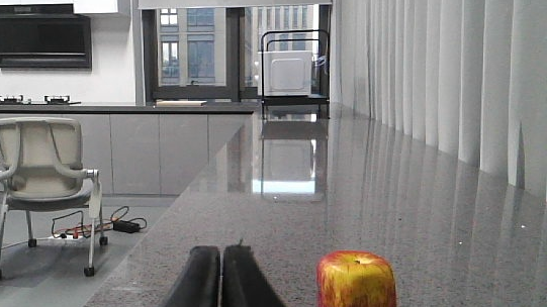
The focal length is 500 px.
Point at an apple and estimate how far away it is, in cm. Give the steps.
Pixel: (357, 296)
Edges: (317, 296), (396, 296)
Size in the image = 396 - 317 = 79 px
Real size ≈ 6.2 cm
Depth = focal length × real size / size in the image = 500 × 6.2 / 79 = 39.2 cm
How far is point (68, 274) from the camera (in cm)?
272.8
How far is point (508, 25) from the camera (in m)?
1.054
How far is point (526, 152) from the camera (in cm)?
98.3
